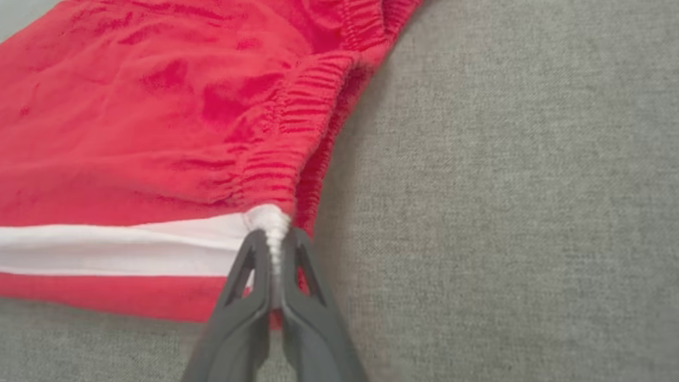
Between the point at (237, 25) and the point at (459, 75), the one more in the foreground is the point at (459, 75).
The photo places the point at (464, 366) at a depth of 11.1 cm.
Of the point at (323, 16) and the point at (443, 349), the one nearer the lens is the point at (443, 349).
Relative to the camera, the point at (366, 314) sits at a depth of 12.5 cm.
The estimated depth of the point at (555, 33) from the camera is 17.5 cm.
